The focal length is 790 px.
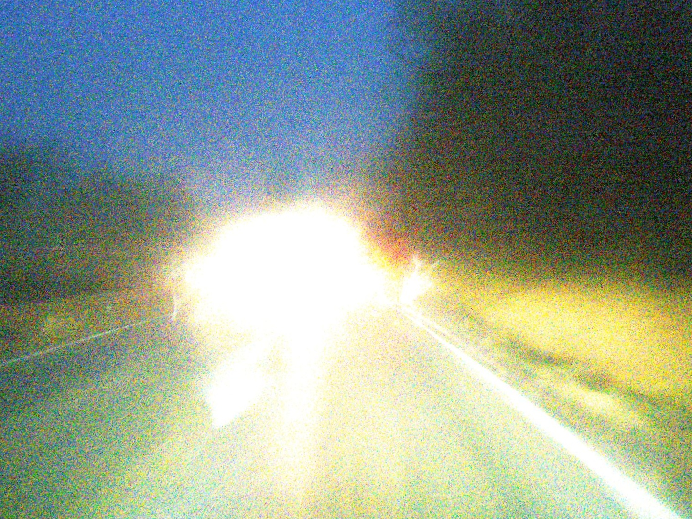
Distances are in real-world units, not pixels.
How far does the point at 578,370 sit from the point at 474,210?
3413 centimetres

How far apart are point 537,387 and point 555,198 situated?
19.3 metres

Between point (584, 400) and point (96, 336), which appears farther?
point (96, 336)

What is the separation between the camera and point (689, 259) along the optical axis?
45.7ft

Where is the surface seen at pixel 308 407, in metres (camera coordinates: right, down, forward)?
(-0.40, 1.54, 8.61)

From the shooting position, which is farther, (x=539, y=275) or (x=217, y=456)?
(x=539, y=275)

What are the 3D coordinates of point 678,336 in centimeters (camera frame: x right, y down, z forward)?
(454, 100, 1065)

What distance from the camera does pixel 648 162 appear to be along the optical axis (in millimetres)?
18567

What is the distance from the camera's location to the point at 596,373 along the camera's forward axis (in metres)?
10.5

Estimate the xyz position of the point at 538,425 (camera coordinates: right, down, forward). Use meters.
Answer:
(1.90, 1.57, 7.72)

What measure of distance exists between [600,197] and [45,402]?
1693cm

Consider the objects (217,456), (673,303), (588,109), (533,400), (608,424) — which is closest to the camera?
(217,456)

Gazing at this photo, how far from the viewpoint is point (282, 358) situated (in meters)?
12.8

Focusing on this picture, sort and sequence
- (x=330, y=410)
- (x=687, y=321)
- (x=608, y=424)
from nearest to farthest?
(x=608, y=424), (x=330, y=410), (x=687, y=321)

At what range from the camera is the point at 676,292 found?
12653 millimetres

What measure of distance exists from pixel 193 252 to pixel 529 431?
2469 cm

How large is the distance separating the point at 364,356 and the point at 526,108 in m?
18.4

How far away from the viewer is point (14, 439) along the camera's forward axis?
698 centimetres

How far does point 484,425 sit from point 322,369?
4151mm

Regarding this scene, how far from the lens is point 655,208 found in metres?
18.0

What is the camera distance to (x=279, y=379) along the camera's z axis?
10.6m

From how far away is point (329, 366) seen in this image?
11.6m

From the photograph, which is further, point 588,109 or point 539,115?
point 539,115
